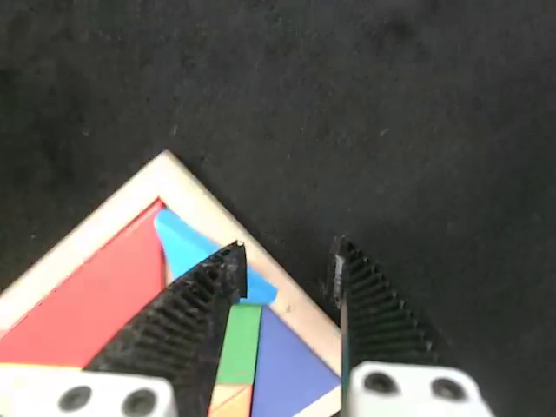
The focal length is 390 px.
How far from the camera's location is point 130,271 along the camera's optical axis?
0.147 metres

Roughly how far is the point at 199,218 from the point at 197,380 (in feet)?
0.223

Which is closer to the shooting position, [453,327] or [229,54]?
[229,54]

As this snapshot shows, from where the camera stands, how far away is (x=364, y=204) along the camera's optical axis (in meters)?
0.150

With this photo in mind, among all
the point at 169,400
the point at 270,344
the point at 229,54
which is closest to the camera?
the point at 169,400

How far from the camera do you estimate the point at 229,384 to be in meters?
0.156

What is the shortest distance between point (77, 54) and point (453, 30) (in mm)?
128

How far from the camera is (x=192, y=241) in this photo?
0.142 m

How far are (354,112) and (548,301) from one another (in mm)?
117

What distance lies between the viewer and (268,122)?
13.9 cm

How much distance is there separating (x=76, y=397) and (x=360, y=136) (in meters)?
0.115

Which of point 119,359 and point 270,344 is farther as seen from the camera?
point 270,344

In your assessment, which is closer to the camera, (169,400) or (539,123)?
(169,400)

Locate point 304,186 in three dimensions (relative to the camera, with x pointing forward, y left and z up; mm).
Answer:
(146, -12, 6)

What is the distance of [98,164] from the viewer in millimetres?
138

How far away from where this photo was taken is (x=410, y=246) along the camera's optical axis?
15.5 cm

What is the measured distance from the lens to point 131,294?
0.488ft

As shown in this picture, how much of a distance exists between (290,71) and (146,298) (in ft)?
0.323

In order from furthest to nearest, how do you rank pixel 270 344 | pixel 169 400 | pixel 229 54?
pixel 270 344 > pixel 229 54 > pixel 169 400

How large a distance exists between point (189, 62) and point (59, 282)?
0.305 ft

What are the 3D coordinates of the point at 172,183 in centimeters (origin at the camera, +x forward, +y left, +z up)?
(14.0, 3.6, 0.7)

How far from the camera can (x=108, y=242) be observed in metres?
0.144

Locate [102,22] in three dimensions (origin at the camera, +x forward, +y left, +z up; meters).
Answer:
(0.128, 0.055, 0.058)
